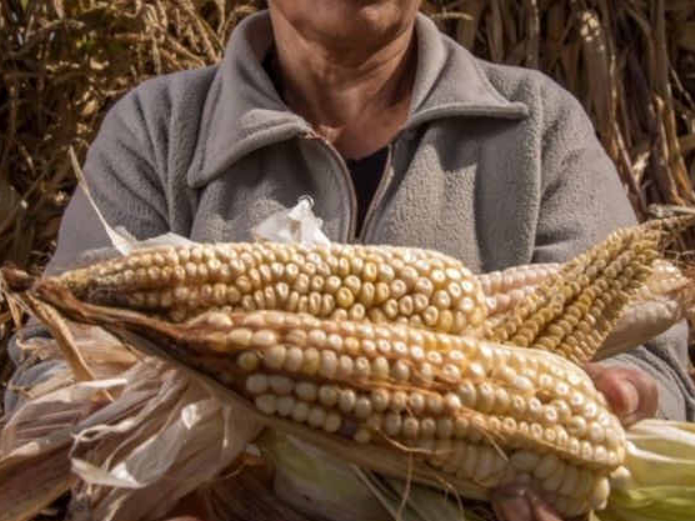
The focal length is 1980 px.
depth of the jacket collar 1.35 m
